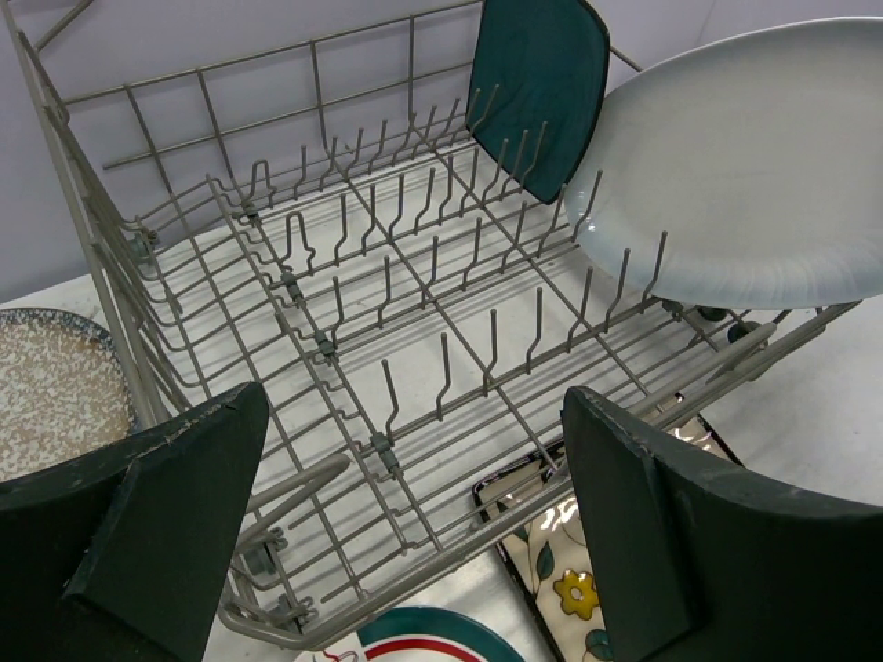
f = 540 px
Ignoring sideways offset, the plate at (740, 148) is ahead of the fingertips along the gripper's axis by 11 in.
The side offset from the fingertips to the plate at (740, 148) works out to 9 in right.
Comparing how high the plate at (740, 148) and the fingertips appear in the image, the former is higher.
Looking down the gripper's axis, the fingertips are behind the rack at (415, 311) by 11 in.
